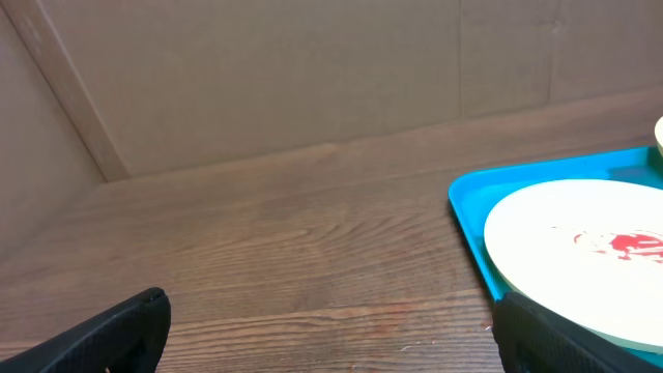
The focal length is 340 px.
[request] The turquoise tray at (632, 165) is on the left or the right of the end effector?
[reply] right
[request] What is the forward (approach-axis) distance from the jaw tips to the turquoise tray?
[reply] 28.0 centimeters
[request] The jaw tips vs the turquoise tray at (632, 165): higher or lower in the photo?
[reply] lower
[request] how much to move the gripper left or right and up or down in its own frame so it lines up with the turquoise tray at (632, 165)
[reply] right: 33.9 centimeters, down: 7.1 centimeters
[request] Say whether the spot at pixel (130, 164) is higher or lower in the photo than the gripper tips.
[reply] higher
